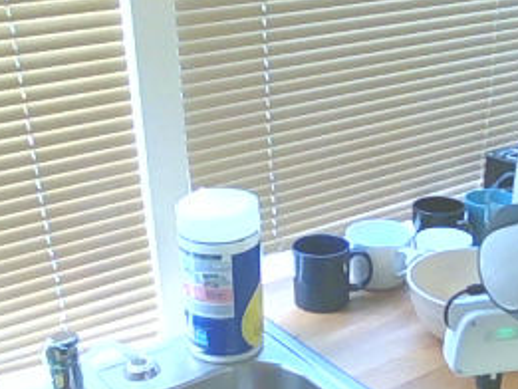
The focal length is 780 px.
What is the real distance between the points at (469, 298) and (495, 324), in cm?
3.5
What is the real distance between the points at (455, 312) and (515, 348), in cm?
7.0
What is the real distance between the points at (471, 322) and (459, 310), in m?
0.017
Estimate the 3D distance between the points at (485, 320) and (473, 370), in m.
0.058
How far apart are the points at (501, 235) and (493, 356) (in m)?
0.207
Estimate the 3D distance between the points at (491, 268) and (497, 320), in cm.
15.5
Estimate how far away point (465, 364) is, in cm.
77.1
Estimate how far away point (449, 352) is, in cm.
77.1
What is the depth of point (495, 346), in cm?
76.4
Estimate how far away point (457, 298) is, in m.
0.759
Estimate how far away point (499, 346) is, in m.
0.765
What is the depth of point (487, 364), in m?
0.773
